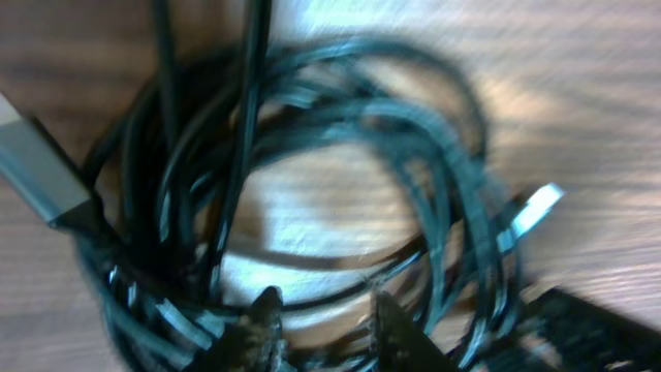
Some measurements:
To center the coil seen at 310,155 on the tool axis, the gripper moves 0.2 in left and 1.5 in up.
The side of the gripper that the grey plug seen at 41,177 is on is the left.
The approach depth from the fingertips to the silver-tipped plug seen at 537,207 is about 1.8 in.
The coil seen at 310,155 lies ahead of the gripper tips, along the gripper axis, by 0.9 in.
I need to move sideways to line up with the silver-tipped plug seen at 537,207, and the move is 3.3 in right.
